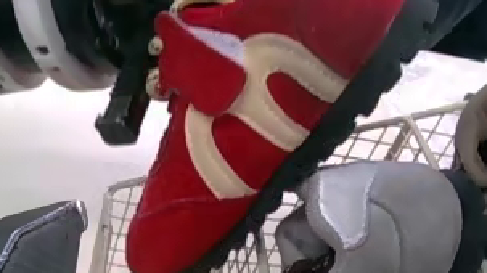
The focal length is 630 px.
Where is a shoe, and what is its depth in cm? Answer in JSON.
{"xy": [269, 71], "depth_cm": 19.3}
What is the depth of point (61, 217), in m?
0.095
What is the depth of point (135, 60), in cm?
22.7
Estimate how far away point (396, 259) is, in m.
0.210
